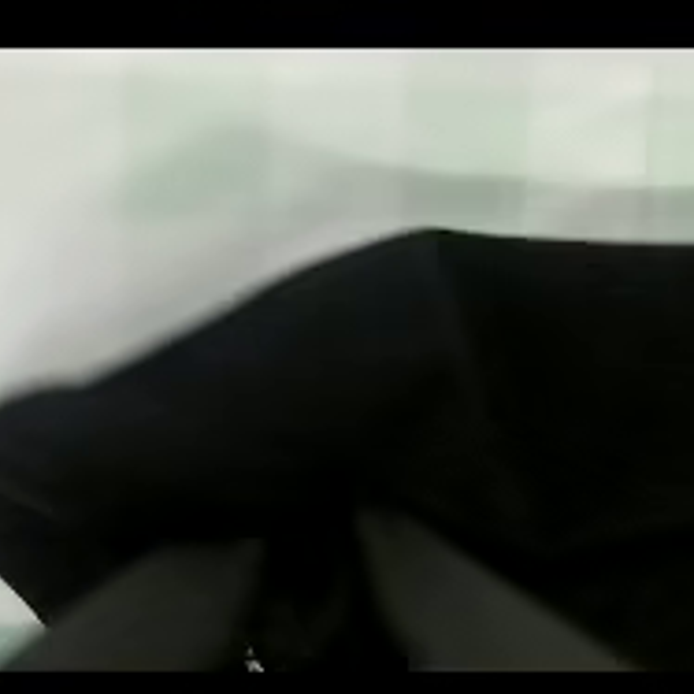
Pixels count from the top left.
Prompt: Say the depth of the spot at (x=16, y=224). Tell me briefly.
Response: In camera coordinates, the spot at (x=16, y=224) has a depth of 233mm.

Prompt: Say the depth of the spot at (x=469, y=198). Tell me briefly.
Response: In camera coordinates, the spot at (x=469, y=198) has a depth of 265mm.

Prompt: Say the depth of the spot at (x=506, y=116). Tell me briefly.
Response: In camera coordinates, the spot at (x=506, y=116) has a depth of 265mm.

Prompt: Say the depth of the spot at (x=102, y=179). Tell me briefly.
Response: In camera coordinates, the spot at (x=102, y=179) has a depth of 238mm.

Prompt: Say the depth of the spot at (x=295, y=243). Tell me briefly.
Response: In camera coordinates, the spot at (x=295, y=243) has a depth of 254mm.

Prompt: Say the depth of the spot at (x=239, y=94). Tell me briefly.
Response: In camera coordinates, the spot at (x=239, y=94) has a depth of 244mm.

